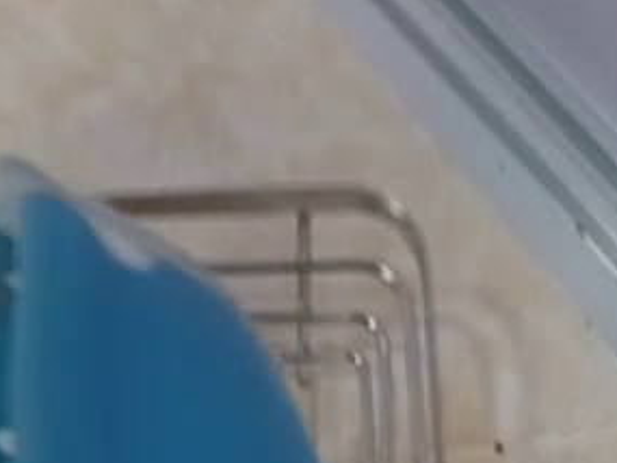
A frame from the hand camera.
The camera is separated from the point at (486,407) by 0.373 m.
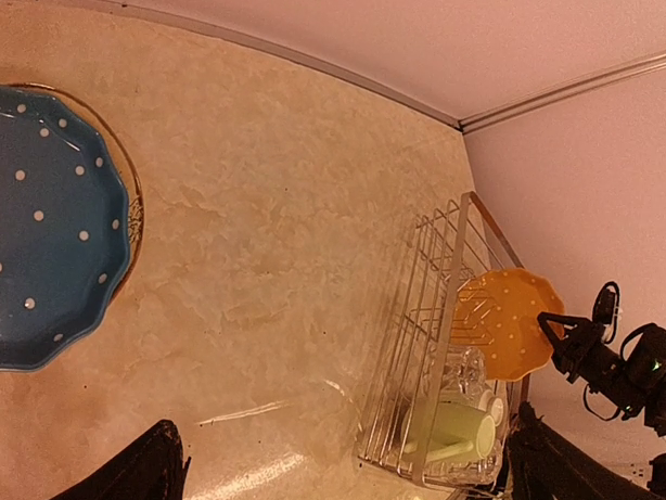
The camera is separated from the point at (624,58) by 0.564 m.
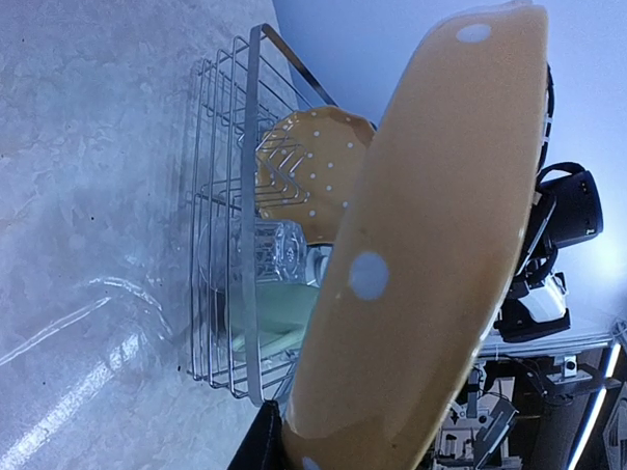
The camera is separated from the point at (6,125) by 0.196 m.
